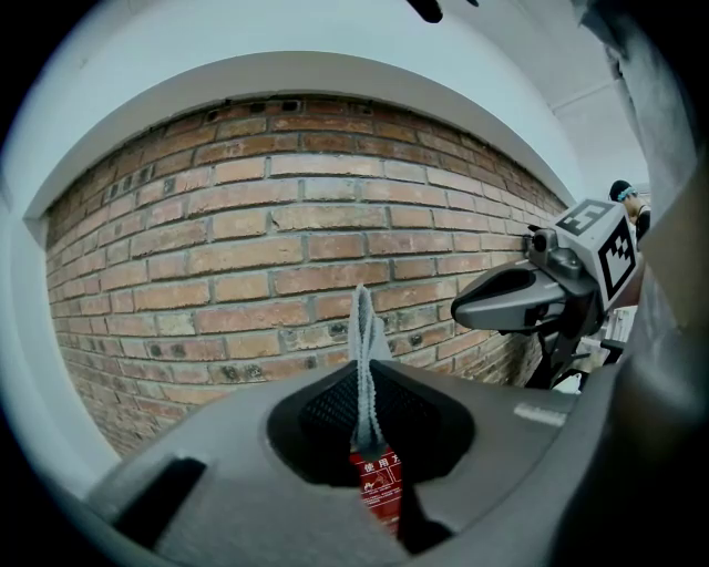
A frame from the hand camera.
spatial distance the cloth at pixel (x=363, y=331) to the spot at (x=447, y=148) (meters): 0.57
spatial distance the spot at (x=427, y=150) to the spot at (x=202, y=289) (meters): 0.62
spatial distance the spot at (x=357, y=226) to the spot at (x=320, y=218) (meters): 0.07
